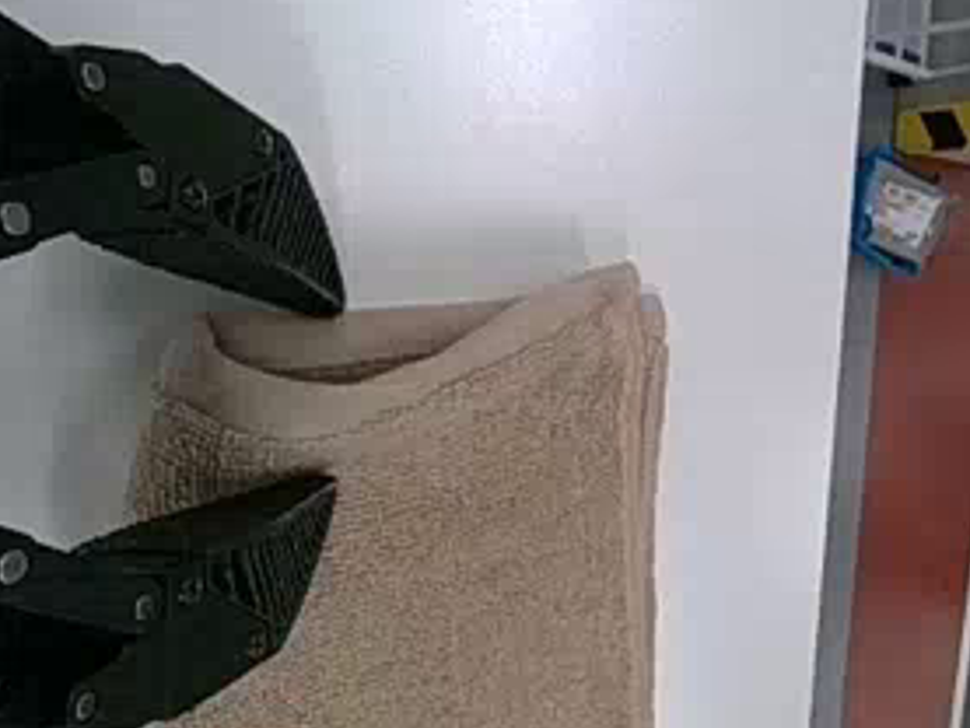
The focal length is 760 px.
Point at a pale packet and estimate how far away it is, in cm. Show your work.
Pixel: (905, 215)
Edge pixels: (893, 253), (915, 186)
Apparent span = √((915 − 893)² + (253 − 186)²) = 71 px
Actual span ≈ 15.9 cm
Depth = focal length × actual span ÷ apparent span = 760 × 15.9 ÷ 71 = 170.2 cm
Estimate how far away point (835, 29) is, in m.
0.320
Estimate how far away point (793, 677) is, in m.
0.393
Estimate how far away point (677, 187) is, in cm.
27.9
